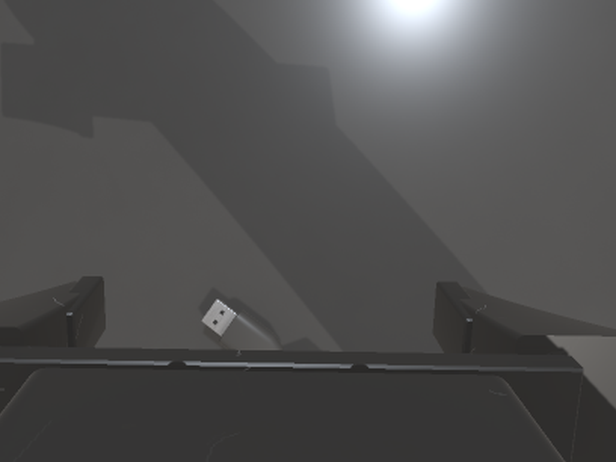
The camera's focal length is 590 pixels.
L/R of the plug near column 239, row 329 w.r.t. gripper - left
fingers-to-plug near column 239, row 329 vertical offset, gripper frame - down 4.7 cm
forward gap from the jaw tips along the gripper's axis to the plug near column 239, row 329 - 8.4 cm
